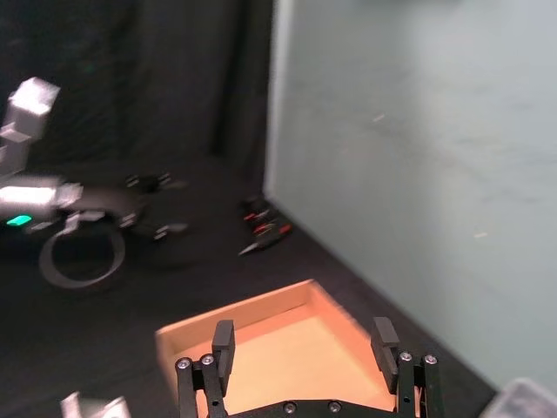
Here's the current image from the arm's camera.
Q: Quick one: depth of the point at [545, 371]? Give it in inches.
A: ~23.4 in
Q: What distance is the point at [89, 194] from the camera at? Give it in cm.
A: ~41.4 cm
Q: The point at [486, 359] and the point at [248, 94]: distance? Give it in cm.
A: ~91.5 cm
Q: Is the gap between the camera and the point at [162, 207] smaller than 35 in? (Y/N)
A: Y
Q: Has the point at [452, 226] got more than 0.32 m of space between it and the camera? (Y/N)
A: Y
